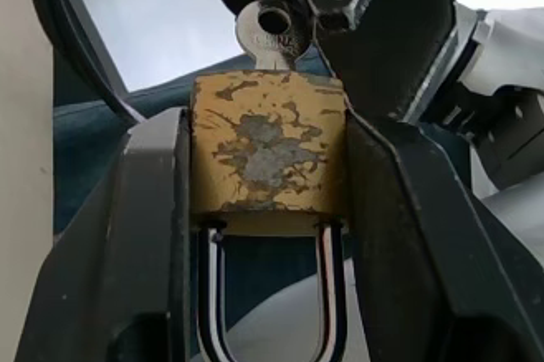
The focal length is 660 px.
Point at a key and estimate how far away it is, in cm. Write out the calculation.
Pixel: (270, 37)
Edge pixels: (243, 9), (295, 60)
Size in pixels = √((295 - 243)² + (60 - 9)²) = 73 px
Real size ≈ 1.2 cm
Distance from the camera = focal length × real size / size in pixels = 660 × 1.2 / 73 = 10.8 cm
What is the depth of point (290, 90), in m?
0.099
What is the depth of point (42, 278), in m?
0.066
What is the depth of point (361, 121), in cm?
9.3
